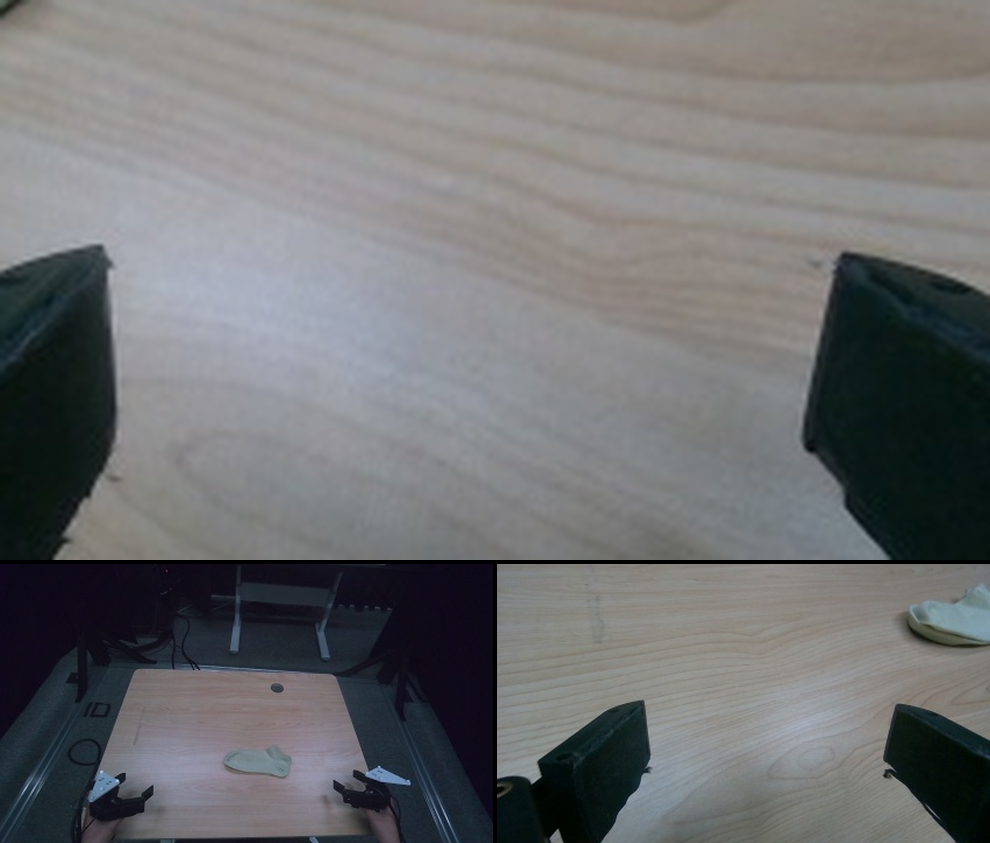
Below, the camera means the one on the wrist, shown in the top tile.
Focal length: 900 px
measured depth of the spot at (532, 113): 6.7 in
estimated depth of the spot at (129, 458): 5.1 in
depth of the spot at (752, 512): 5.0 in
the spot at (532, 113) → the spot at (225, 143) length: 2.3 in
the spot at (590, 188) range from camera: 6.3 in
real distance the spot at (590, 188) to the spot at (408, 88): 1.7 in
